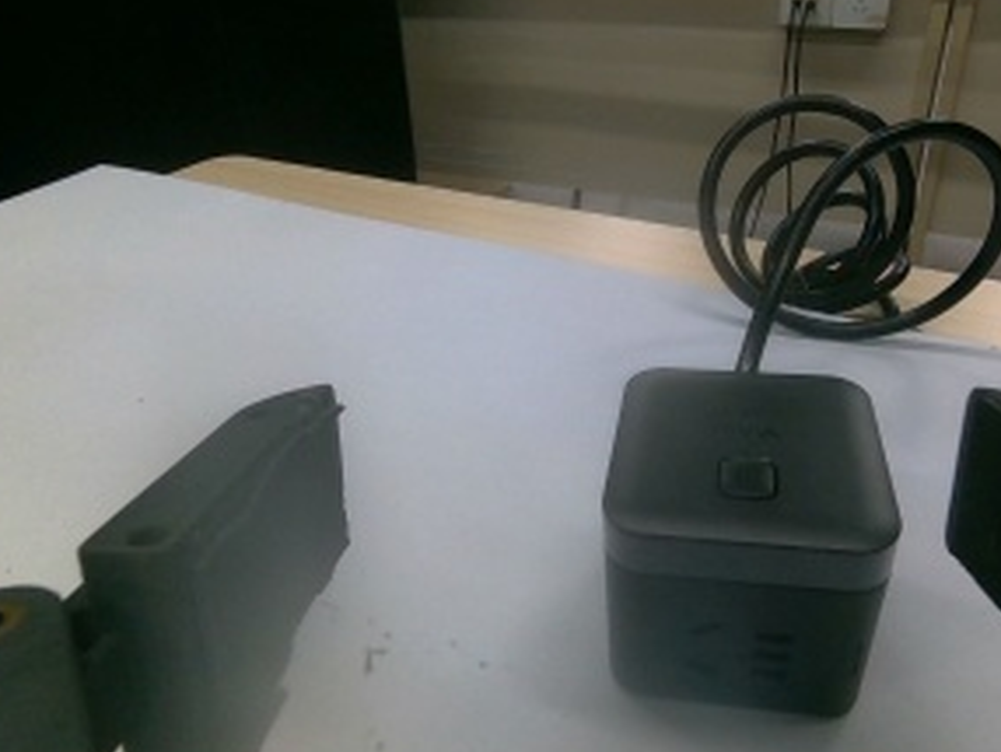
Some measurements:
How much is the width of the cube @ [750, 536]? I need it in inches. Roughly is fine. About 2 in
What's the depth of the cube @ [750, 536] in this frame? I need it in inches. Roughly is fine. About 6 in
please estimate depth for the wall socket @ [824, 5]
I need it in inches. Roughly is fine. About 47 in
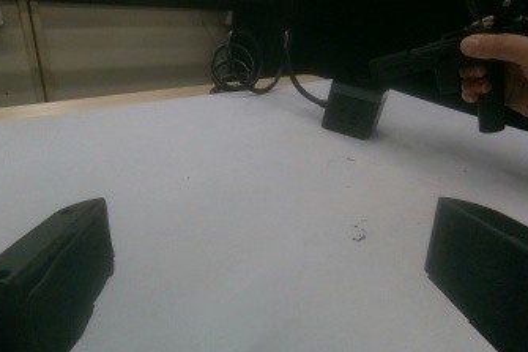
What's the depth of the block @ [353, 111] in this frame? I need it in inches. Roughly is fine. About 15 in
